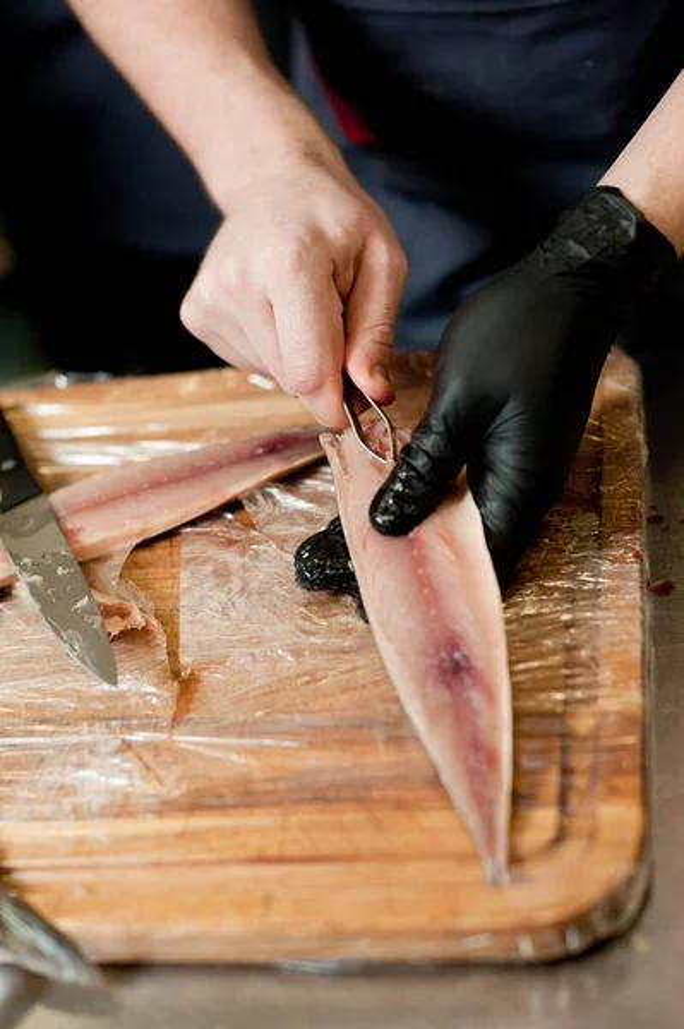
Operator: distance the fish fillet at (439, 640) and the tweezers at (360, 427)
(Unit: mm)
Robot: 151 mm
Operator: distance the point at (331, 558) and the point at (362, 697)
(Unit: mm)
Robot: 81 mm
Operator: distance the point at (345, 709) and the point at (60, 527)
(Unit: mm)
Robot: 208 mm
Operator: what is distance of the fish fillet at (439, 640) to the camera
(Unit: mm)
Robot: 727 mm
Operator: Compute the depth of the tweezers at (360, 427) in camera coordinates. (Unit: mm)
Robot: 832 mm
